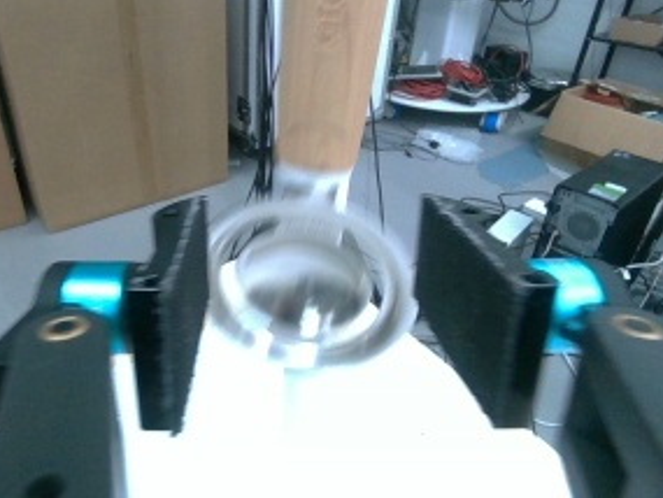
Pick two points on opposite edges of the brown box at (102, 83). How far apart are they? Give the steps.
True size ≈ 72.7 cm
Edges: (5, 85), (224, 81)
Size in the image = sqrt((224 - 5)^2 + (85 - 81)^2) = 219 px
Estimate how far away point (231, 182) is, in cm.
210.0
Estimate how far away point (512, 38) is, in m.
2.941
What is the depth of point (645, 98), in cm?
220.1
